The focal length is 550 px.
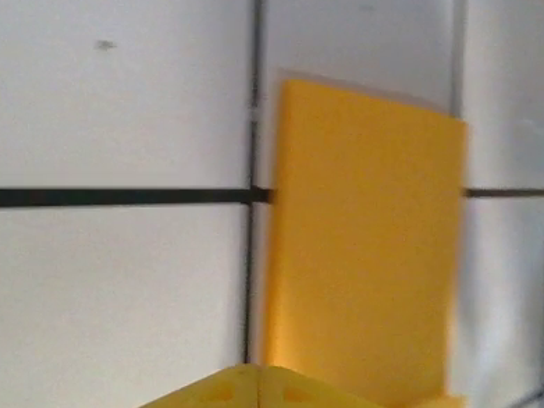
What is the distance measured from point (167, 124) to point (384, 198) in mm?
84

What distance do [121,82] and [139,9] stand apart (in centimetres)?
1.7

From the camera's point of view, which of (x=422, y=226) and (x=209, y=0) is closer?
(x=209, y=0)

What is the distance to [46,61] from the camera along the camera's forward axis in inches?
4.03

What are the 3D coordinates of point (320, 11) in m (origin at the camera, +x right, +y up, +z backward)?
(0.013, 0.054, -0.154)

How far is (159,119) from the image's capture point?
0.395ft

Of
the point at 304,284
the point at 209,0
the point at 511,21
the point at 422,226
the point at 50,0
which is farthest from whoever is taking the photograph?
the point at 511,21

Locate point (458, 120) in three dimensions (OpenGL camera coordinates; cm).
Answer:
(6.9, 3.1, -20.7)

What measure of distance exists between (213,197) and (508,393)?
0.637 feet

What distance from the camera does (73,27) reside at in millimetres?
105

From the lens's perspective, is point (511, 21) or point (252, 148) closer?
point (252, 148)

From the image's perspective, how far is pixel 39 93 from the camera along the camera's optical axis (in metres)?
0.10

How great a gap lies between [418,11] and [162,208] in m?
0.12

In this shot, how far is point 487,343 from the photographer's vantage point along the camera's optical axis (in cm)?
23.7

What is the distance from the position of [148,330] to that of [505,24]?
19.4cm

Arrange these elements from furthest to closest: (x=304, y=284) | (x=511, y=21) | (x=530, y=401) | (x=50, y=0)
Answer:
(x=530, y=401), (x=511, y=21), (x=304, y=284), (x=50, y=0)

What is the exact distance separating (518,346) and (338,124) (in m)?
0.16

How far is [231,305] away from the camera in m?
0.14

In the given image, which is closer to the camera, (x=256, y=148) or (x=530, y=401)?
(x=256, y=148)

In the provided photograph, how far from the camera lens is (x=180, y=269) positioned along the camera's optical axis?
127 mm

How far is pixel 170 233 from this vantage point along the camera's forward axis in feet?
0.41

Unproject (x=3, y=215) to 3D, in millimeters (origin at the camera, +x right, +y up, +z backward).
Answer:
(-50, -2, -99)

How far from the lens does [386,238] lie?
0.592 ft
